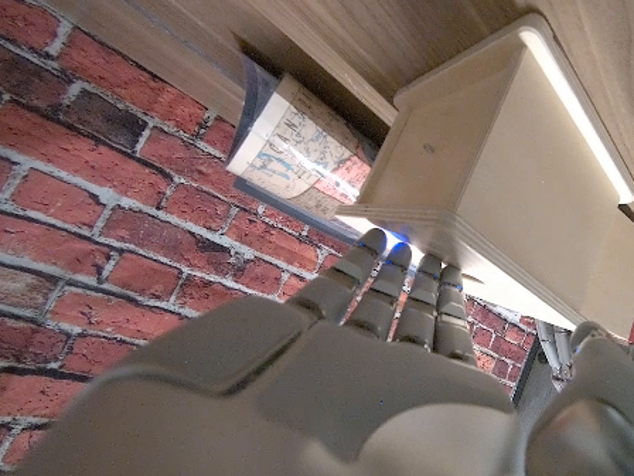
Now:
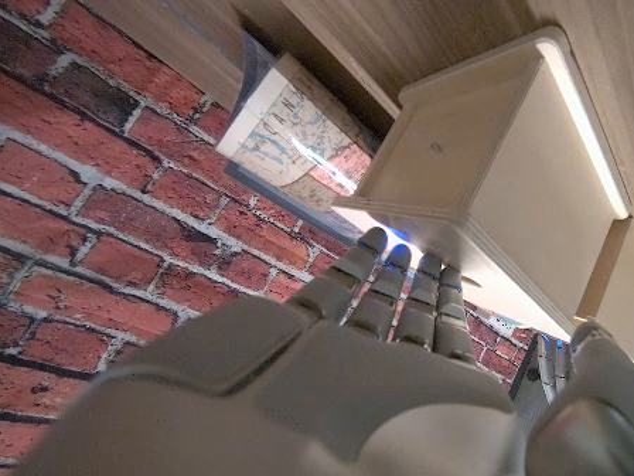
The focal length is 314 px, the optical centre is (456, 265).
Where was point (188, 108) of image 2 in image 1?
[194, 124]
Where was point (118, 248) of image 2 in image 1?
[139, 263]
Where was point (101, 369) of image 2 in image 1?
hidden
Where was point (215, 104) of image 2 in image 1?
[219, 117]
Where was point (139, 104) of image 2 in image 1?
[147, 124]
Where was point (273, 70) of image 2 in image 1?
[275, 94]
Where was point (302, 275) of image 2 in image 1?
[312, 277]
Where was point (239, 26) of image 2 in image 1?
[239, 50]
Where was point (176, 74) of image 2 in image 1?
[179, 92]
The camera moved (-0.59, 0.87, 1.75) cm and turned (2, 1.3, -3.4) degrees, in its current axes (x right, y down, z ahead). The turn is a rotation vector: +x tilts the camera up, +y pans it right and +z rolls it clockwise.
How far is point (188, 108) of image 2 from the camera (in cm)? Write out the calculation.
In image 1: (194, 124)
Lens distortion: small, but non-square pixels can throw off triangulation
Depth by eye ≈ 54.9 cm
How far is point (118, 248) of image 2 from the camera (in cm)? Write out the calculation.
In image 1: (139, 263)
Lens distortion: small
With the camera's turn undone = (139, 263) rotated by (-2, -1.3, 3.4) degrees = (125, 255)
Disparity in x = 125 - 118 = 7 px, too small to triangulate
Depth by eye ≈ 53.4 cm
